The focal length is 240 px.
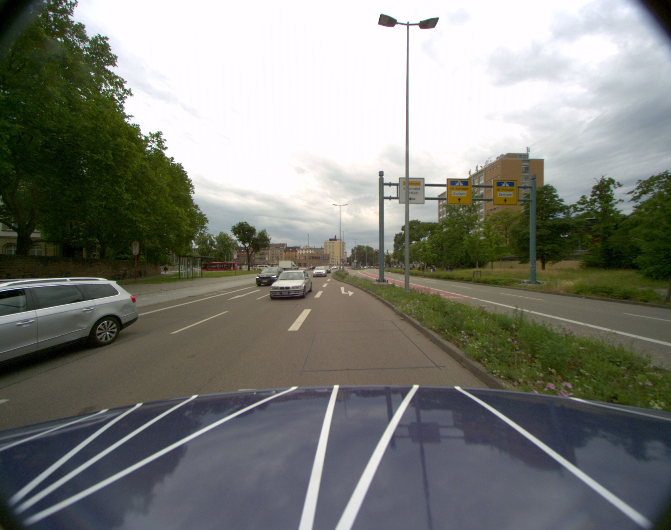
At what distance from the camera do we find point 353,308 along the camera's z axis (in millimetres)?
9363

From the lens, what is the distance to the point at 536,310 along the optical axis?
874 cm

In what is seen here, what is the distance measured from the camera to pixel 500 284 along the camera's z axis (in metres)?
18.6

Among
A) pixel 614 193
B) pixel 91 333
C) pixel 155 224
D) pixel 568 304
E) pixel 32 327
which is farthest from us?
pixel 614 193

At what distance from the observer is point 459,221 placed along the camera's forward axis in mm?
46275

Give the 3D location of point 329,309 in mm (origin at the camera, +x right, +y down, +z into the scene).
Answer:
(-277, 1631, 9189)

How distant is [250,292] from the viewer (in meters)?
16.6

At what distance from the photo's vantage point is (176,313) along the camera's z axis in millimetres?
9391

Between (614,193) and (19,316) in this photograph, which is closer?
(19,316)

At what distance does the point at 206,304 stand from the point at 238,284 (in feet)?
40.1

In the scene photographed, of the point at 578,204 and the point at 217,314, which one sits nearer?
the point at 217,314

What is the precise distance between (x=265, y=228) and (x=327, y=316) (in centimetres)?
4939

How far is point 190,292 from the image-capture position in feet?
55.0

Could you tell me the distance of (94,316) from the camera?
16.0ft

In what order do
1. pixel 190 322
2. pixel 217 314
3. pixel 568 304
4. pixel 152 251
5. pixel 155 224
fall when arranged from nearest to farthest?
pixel 190 322 < pixel 217 314 < pixel 568 304 < pixel 155 224 < pixel 152 251

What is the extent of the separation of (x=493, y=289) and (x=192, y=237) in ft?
118

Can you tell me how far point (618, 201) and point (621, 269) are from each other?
7634 millimetres

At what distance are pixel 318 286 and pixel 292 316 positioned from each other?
11015 mm

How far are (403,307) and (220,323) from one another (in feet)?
19.7

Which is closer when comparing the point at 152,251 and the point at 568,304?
the point at 568,304

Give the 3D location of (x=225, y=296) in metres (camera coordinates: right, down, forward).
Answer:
(-6.84, 1.78, 14.49)

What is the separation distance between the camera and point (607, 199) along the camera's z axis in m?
26.6

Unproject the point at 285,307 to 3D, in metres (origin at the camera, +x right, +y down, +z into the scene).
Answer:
(-2.17, 1.70, 10.01)
